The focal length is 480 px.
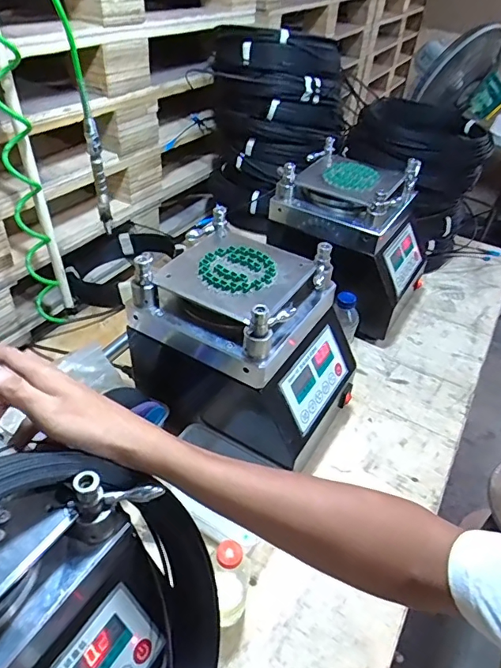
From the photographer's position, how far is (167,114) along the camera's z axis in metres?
1.340

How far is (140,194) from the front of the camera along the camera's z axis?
116.7 cm

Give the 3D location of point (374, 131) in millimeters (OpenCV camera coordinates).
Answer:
(263, -429, 1005)

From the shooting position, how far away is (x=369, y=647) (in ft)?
1.812

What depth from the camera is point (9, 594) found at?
1.086ft

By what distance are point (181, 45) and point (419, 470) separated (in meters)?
1.333

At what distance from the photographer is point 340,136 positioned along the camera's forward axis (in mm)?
1093

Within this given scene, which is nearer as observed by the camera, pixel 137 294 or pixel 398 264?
pixel 137 294

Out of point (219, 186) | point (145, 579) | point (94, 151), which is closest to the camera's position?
point (145, 579)

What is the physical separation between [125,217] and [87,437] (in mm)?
891

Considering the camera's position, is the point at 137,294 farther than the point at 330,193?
No

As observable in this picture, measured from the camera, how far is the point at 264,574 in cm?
60.8

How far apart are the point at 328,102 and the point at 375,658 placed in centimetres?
106.5

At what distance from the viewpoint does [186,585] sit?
453 millimetres

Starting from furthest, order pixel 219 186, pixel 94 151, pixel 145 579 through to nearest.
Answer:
pixel 219 186 > pixel 94 151 > pixel 145 579

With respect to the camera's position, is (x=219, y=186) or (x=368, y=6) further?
(x=368, y=6)

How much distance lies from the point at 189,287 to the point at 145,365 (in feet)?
0.534

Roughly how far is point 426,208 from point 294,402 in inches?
26.04

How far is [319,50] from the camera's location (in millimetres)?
1032

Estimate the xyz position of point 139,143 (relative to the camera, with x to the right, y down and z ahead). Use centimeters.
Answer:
(-26.0, -44.7, 111.4)

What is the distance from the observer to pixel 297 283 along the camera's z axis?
0.631m

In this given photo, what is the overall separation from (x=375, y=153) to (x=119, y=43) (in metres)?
0.563

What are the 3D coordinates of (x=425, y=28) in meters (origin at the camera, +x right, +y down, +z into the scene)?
(0.880, -1.539, 2.390)
